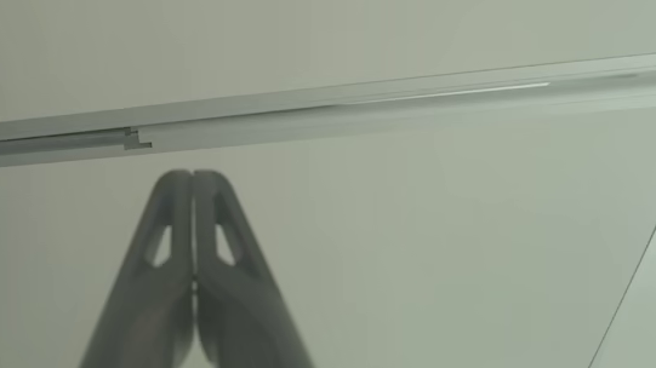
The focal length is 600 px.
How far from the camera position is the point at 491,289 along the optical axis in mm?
960

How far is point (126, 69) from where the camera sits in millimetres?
609

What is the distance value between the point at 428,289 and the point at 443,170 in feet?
0.709

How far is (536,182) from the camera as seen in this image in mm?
845

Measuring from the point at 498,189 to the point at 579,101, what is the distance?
0.565ft

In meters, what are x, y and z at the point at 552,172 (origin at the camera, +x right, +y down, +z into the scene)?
(0.279, -0.018, 0.839)

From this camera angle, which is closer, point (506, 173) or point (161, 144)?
point (161, 144)

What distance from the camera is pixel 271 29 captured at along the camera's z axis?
616 mm

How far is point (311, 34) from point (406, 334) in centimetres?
54.5

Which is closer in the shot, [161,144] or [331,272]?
[161,144]

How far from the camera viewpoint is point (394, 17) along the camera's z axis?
2.087ft

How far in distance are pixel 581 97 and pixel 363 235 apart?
312 millimetres

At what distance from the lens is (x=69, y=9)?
544 mm

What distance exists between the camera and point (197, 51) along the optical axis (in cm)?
61.5

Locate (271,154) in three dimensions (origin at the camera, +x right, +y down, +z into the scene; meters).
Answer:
(-0.070, -0.035, 0.737)

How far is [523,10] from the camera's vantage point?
2.188 ft

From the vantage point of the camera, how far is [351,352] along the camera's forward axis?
100.2 centimetres

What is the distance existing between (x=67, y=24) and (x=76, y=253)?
0.339 metres

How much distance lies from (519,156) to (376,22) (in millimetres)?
284

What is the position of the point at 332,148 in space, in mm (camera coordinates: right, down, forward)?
(4, -43, 749)
